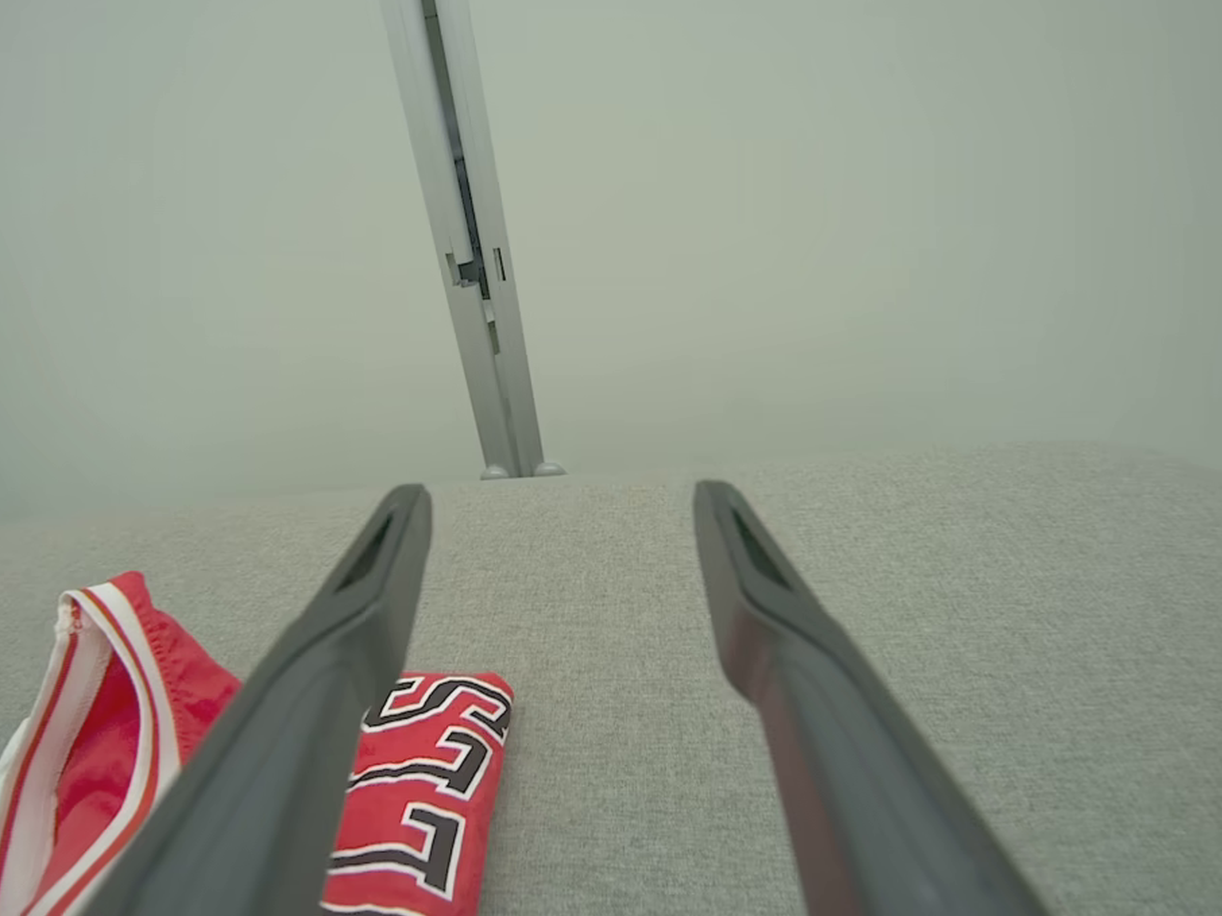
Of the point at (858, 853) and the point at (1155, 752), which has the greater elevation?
The point at (858, 853)

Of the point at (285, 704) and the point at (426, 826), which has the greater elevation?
The point at (285, 704)

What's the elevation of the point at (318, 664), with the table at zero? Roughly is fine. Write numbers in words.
One hundred sixty-nine millimetres

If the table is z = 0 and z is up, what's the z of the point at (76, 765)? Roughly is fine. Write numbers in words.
Thirty-two millimetres

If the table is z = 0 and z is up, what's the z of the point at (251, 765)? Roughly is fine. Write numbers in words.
One hundred sixty-nine millimetres

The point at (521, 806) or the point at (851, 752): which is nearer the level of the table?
The point at (521, 806)

